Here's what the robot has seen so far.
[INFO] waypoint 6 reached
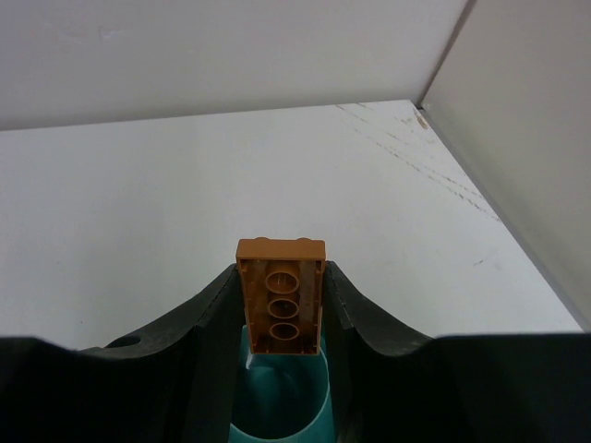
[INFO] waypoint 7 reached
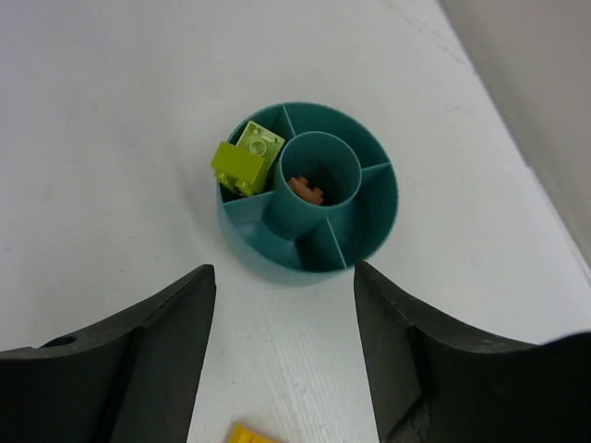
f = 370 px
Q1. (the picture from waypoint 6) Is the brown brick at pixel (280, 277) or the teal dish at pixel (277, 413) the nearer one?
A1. brown brick

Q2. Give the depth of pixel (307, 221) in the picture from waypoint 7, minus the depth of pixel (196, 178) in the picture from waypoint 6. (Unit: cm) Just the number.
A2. -13.4

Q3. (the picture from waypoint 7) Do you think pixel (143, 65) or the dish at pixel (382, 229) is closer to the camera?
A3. dish at pixel (382, 229)

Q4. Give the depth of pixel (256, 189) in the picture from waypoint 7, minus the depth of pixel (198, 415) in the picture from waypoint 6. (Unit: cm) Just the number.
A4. 18.8

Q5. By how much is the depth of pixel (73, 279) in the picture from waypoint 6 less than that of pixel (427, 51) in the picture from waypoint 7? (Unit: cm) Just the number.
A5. 16.3

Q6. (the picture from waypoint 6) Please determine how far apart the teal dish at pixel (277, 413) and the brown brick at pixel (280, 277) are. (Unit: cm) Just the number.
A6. 17.3

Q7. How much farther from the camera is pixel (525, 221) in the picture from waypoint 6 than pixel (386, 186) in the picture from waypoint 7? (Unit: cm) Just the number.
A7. 12.1

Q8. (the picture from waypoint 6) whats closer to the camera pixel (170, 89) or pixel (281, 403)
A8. pixel (281, 403)

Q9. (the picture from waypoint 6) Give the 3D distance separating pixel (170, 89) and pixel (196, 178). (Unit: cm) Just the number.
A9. 12.9

